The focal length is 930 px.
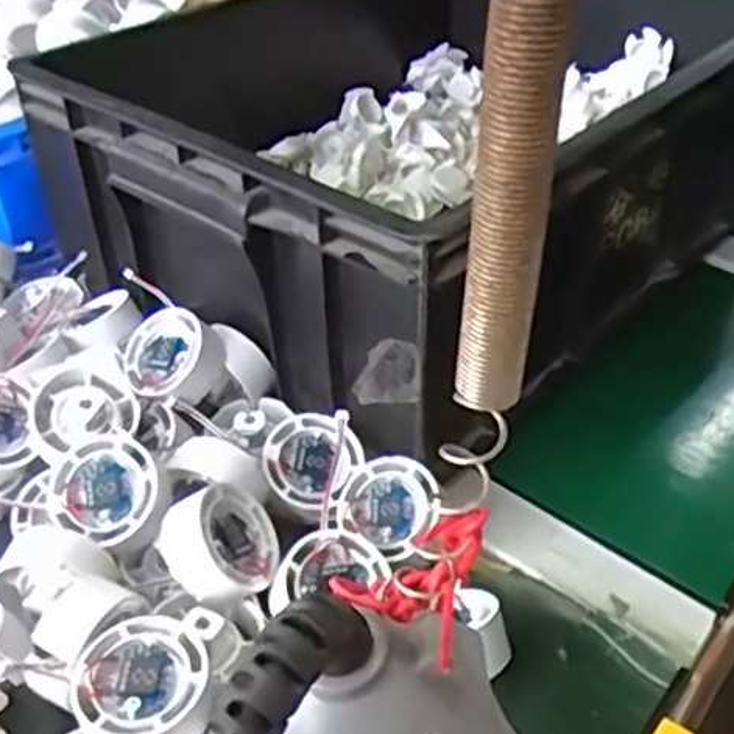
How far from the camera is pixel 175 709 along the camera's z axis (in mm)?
364

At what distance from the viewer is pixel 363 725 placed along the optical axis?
138 mm

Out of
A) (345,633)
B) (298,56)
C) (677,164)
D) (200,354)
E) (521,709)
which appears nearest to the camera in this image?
(345,633)

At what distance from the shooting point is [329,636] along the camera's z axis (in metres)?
0.13

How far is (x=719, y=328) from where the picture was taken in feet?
2.70

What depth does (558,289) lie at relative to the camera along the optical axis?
54.3 cm

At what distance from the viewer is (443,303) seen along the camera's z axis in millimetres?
429

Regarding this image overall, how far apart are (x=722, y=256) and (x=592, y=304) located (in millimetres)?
181

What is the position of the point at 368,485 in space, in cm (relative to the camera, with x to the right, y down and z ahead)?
(0.1, 6.0, 47.0)

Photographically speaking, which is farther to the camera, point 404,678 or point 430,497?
point 430,497

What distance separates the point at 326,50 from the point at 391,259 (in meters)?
0.46

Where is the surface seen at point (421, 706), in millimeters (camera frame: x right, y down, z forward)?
(8, 50, 138)

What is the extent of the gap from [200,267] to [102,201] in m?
0.07

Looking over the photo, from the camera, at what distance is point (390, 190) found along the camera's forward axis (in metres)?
0.70

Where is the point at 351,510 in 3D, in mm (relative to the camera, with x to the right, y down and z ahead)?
(-8, 72, 467)

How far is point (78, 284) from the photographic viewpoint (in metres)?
0.64

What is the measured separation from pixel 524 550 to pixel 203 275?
0.872 feet

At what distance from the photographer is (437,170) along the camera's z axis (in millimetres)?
689

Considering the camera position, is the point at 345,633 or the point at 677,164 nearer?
the point at 345,633

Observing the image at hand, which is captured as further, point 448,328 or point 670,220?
point 670,220

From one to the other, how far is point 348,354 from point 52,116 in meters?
0.25

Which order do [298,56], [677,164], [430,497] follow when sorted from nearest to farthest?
[430,497] < [677,164] < [298,56]

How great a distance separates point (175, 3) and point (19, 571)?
1.481 ft
